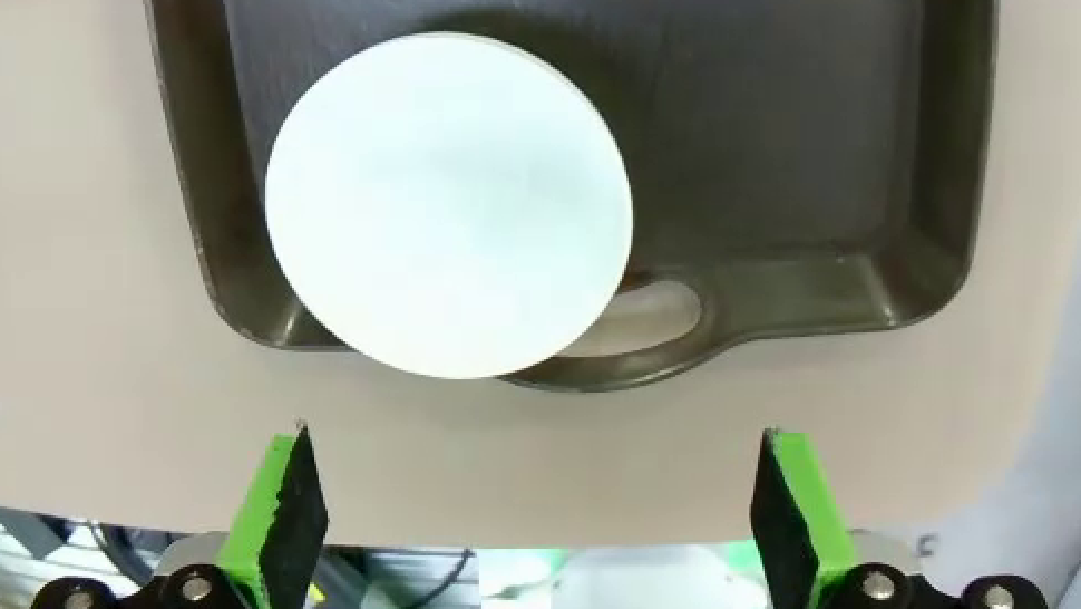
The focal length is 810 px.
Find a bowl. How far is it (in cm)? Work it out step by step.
Position in the image: (449, 208)
Opposite edges: (283, 122), (616, 289)
Size in the image = sqrt((616 - 283)**2 + (289 - 122)**2) = 373 px
Real size ~ 11.2 cm
Depth = focal length * real size / size in the image = 810 * 11.2 / 373 = 24.3 cm
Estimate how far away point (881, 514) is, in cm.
35.4
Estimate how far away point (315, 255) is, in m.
0.25
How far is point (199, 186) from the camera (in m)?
0.28
